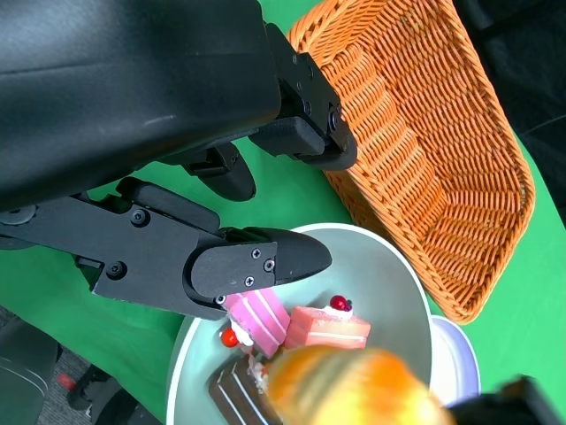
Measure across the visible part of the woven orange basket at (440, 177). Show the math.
Actual span: about 18.2 cm
Edge pixels: (335, 190), (502, 113)
Apparent span = sqrt((502 - 335)^2 + (190 - 113)^2) = 184 px
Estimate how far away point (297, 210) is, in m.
0.322
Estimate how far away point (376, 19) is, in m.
0.320
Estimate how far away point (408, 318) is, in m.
0.277
